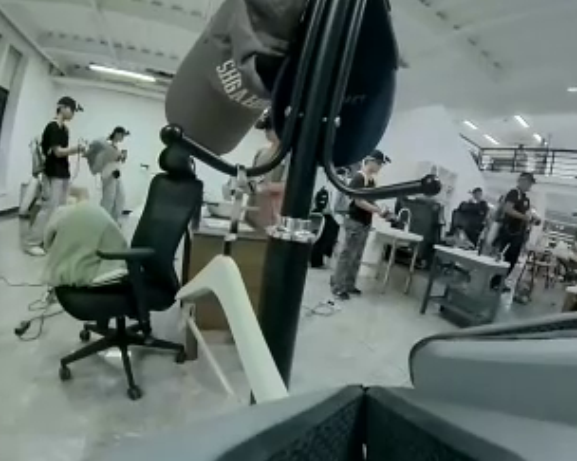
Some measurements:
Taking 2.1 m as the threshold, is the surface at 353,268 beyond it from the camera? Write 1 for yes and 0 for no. 1
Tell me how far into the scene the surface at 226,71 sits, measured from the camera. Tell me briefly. Around 0.30 m.
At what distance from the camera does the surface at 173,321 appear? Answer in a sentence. That's 2.00 m.
